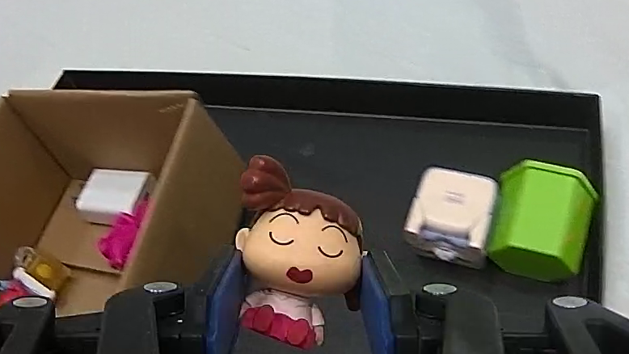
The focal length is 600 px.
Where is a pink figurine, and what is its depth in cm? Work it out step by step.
Position in the image: (301, 249)
Edges: (292, 345), (303, 189)
Apparent span = √((303 - 292)² + (345 - 189)²) = 156 px
True span ≈ 3.5 cm
Distance from the camera = focal length × true span / apparent span = 600 × 3.5 / 156 = 13.5 cm
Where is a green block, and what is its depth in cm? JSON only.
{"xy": [548, 202], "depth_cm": 27.9}
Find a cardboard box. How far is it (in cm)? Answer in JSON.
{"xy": [13, 191], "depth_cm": 35.5}
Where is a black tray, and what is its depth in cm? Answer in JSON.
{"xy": [355, 140], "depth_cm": 38.0}
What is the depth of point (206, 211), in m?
0.305
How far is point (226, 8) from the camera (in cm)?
48.8
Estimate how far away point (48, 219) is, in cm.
38.5
